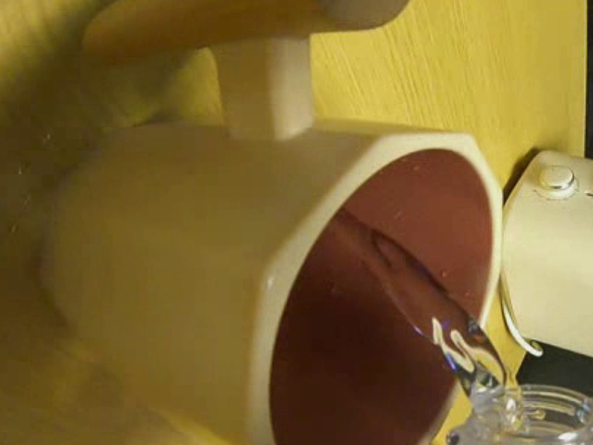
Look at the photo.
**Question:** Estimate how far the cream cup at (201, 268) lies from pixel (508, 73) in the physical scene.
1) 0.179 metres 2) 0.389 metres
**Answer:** 2)

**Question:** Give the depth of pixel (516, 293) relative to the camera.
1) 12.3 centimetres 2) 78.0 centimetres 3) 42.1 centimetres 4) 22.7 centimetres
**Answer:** 3)

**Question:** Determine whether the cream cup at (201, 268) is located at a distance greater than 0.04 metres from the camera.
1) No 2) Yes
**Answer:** 2)

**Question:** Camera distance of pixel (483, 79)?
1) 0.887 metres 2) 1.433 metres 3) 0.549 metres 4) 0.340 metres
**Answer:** 4)

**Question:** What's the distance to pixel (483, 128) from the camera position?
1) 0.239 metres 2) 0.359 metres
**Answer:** 2)

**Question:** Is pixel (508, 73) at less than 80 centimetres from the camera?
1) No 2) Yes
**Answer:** 2)

